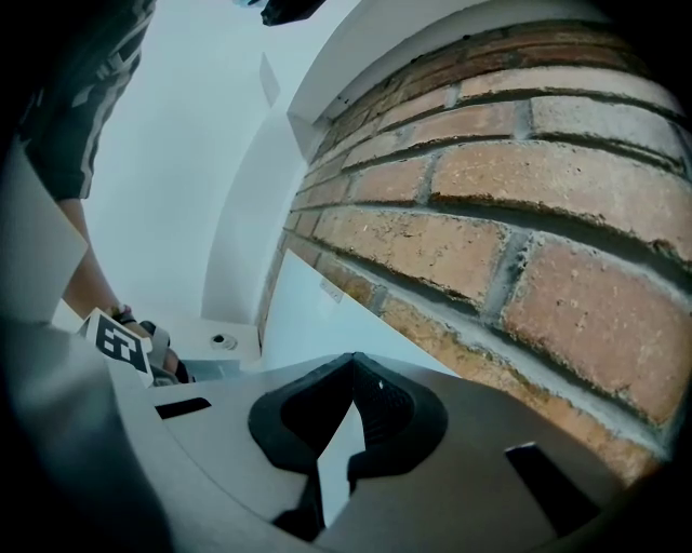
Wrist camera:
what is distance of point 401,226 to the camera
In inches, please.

Roughly 4.6 in from the viewpoint.

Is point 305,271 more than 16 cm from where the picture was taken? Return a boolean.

true

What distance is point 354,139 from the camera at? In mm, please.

Estimated at 237 mm.

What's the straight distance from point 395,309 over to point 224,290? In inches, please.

roughly 22.7 in

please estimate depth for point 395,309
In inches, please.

About 4.1 in from the camera.

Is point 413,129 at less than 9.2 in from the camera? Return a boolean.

true

